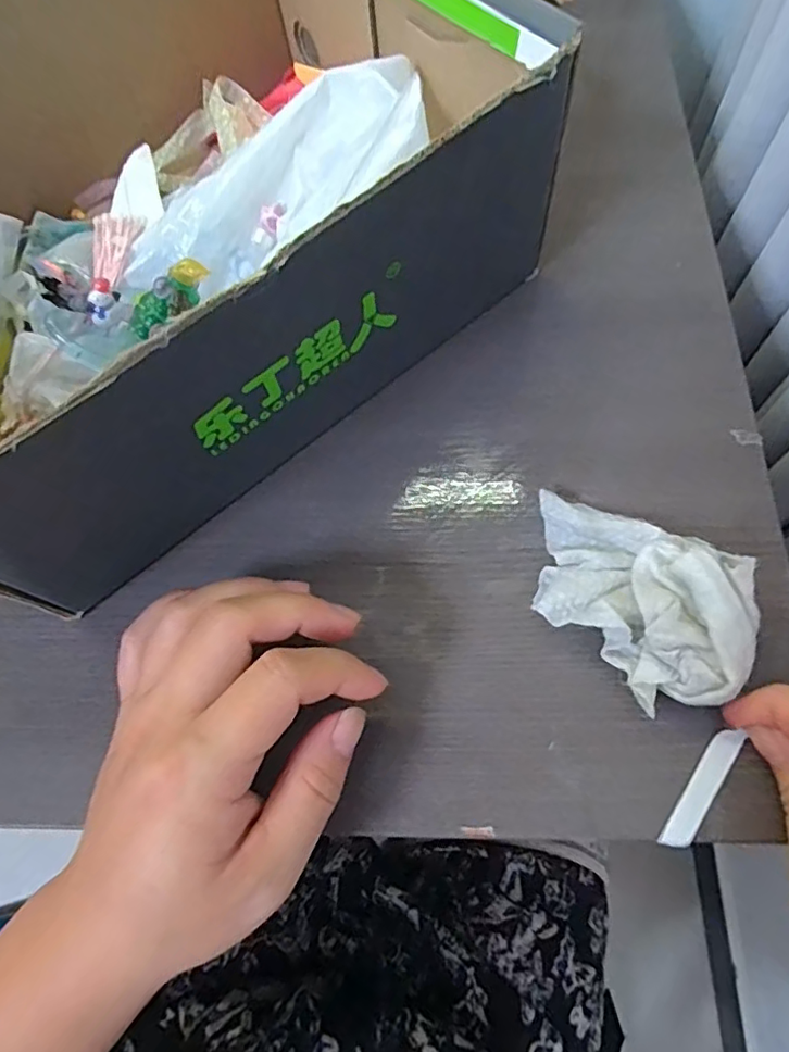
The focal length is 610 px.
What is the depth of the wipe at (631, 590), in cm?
23.2
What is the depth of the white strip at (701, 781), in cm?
22.1
